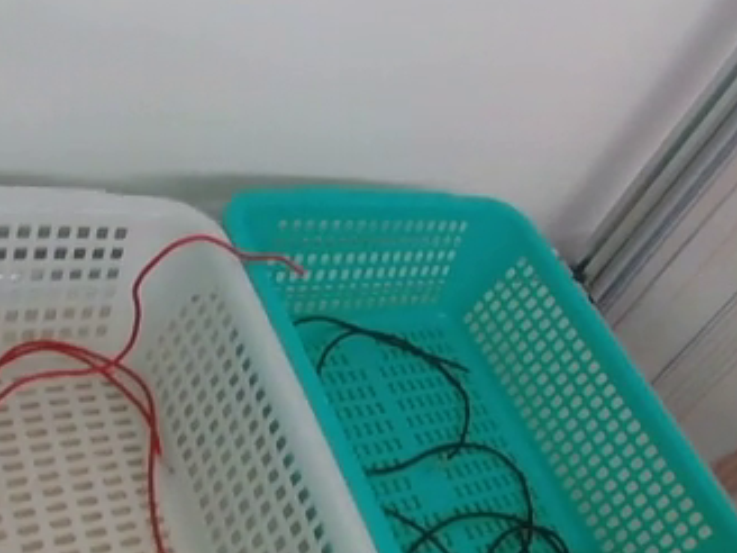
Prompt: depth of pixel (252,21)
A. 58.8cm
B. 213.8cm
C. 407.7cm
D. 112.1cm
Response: A

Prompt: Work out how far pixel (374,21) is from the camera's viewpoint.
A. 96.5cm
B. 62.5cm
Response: B

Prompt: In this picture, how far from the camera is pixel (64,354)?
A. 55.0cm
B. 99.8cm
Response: A

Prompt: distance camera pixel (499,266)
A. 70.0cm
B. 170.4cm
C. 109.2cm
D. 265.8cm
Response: A

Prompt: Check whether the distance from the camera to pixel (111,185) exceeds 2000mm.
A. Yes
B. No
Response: B

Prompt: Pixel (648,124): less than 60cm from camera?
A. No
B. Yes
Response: A

